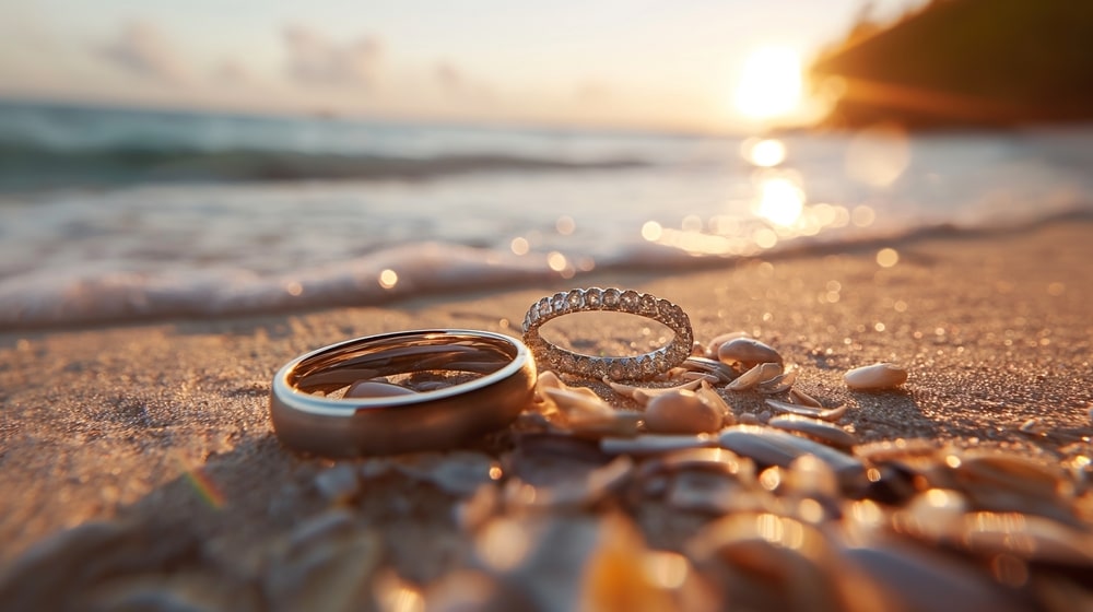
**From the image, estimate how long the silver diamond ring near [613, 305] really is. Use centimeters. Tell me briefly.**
Somewhere around 1.9 cm.

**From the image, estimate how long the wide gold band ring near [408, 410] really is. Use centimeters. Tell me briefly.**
Somewhere around 2.2 cm.

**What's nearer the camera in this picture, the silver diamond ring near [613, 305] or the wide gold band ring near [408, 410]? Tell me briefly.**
The wide gold band ring, it seems.

